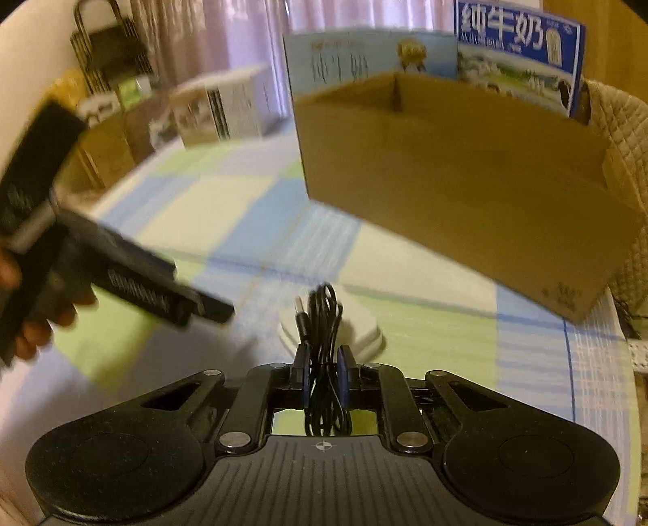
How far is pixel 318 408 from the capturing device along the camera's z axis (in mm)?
121

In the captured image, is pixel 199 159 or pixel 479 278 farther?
pixel 199 159

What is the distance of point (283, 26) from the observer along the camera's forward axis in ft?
3.335

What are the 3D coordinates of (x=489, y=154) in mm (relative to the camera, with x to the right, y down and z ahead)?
(117, -89, 178)

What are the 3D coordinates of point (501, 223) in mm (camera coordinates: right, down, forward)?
(140, -45, 207)

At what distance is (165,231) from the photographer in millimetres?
351

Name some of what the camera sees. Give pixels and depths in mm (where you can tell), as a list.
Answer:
- large open cardboard box [466,190]: 211 mm
- coiled black USB cable [322,323]

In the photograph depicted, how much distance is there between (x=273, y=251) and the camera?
30.3 cm

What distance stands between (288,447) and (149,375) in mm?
216

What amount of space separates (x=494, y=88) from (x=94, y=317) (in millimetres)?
642

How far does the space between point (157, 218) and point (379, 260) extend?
308 mm

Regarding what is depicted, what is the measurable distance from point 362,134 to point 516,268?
0.177 metres

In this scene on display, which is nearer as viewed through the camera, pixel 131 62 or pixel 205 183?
pixel 205 183

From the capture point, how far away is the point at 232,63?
1.231m

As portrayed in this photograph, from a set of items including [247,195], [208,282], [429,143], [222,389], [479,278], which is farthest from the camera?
[247,195]

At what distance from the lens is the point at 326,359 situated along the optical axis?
12.6 centimetres

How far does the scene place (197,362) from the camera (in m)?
0.222

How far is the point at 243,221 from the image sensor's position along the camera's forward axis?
1.129 ft
